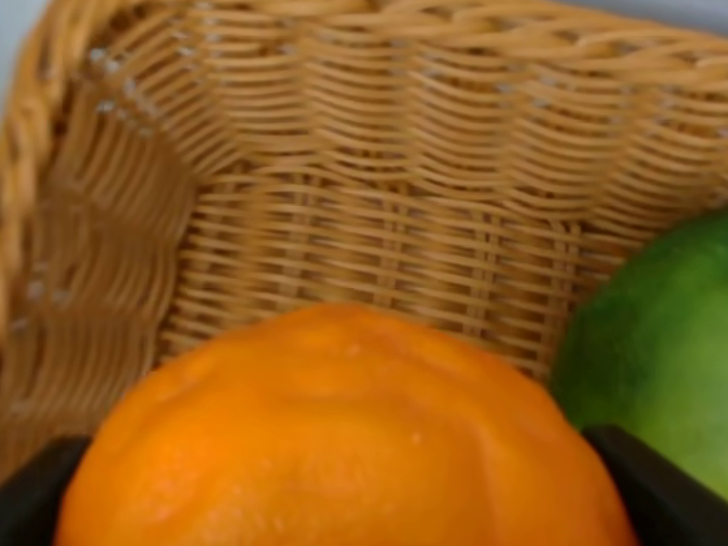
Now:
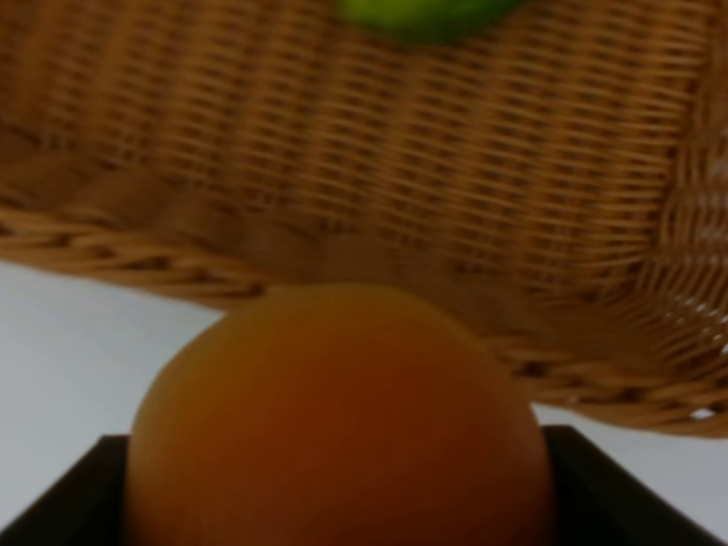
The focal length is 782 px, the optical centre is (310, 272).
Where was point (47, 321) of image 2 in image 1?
out of view
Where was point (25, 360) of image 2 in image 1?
out of view
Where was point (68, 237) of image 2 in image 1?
out of view
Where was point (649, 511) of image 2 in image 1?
on the gripper
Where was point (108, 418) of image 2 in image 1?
out of view
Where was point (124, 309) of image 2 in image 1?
out of view
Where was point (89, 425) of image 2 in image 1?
out of view
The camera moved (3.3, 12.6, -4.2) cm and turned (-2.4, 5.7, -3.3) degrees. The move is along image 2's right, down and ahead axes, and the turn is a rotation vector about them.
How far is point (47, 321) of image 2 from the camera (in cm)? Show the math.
Same point in image 1: out of view, so can't triangulate
Depth by eye ≈ 27.2 cm
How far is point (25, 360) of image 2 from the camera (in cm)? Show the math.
Same point in image 1: out of view, so can't triangulate
Depth by eye ≈ 27.0 cm
